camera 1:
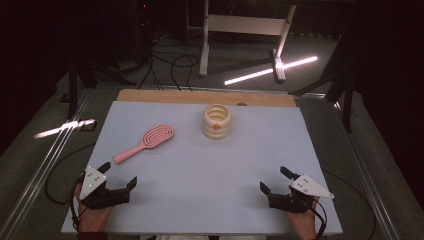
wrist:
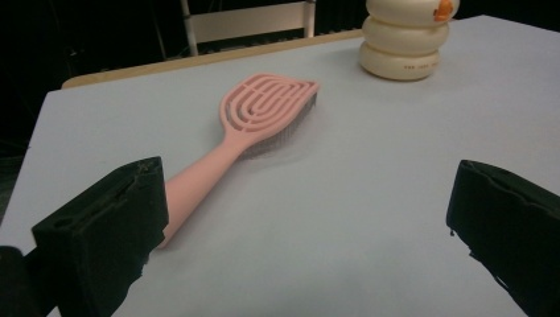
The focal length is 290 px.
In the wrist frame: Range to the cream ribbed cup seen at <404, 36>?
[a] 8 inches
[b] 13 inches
[b] 13 inches
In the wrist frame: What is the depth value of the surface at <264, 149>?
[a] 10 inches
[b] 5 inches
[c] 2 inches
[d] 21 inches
[a] 10 inches
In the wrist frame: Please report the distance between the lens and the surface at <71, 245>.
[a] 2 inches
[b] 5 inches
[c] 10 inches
[a] 2 inches
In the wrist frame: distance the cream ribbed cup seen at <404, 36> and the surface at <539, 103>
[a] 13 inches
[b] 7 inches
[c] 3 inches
[b] 7 inches
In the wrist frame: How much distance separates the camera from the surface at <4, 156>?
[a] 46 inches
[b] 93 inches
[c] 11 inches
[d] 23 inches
[a] 46 inches
